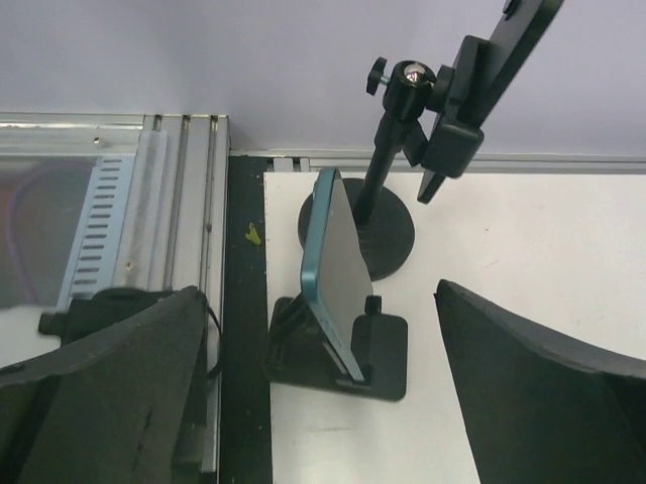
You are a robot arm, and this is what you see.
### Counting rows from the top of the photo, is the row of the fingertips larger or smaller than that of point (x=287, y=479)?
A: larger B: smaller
B

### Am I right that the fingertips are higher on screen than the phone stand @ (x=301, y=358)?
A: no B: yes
B

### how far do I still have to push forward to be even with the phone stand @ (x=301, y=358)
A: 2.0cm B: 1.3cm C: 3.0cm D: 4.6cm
D

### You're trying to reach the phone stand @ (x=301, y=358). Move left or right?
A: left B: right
A

